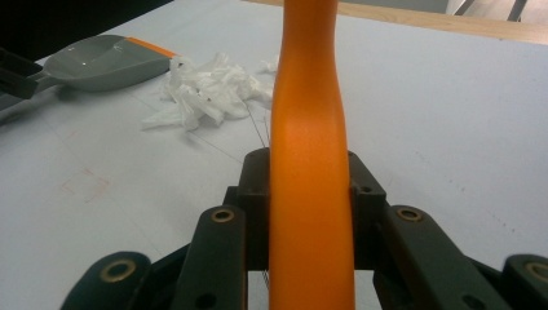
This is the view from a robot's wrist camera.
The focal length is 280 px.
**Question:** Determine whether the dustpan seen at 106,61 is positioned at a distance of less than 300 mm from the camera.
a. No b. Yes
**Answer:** a

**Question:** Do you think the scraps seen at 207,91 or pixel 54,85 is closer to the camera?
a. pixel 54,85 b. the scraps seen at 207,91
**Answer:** b

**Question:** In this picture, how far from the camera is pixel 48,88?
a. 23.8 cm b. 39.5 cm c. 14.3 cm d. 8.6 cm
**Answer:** b

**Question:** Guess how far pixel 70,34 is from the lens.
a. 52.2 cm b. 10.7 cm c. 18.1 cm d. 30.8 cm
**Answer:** a

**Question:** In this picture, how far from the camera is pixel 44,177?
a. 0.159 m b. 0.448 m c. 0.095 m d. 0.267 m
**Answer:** d

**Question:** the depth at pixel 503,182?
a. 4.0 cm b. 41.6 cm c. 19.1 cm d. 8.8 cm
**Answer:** c

